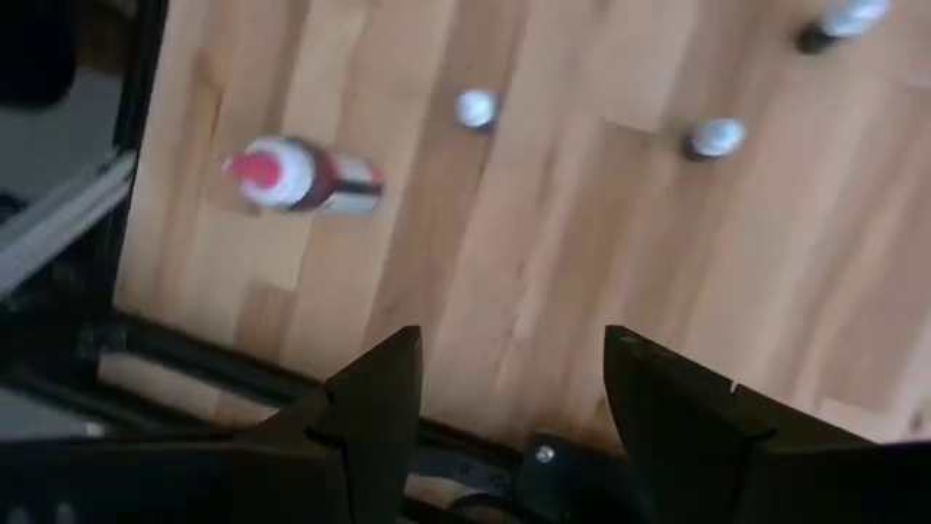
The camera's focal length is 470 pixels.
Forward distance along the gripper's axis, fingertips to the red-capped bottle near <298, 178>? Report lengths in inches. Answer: roughly 4.2 in
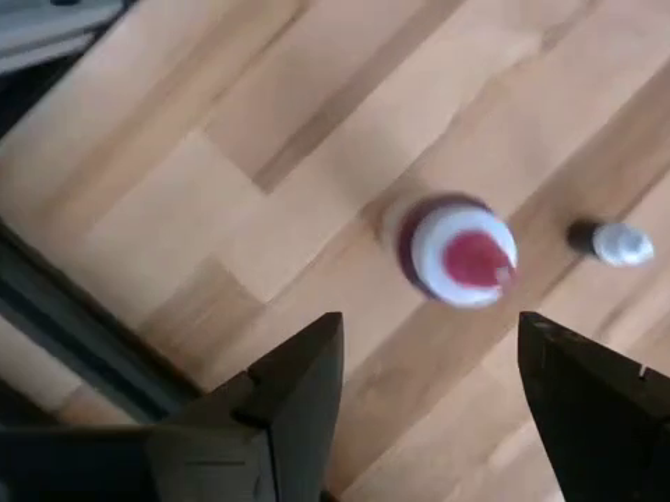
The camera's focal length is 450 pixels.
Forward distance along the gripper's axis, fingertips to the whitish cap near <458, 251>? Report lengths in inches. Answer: roughly 0.7 in
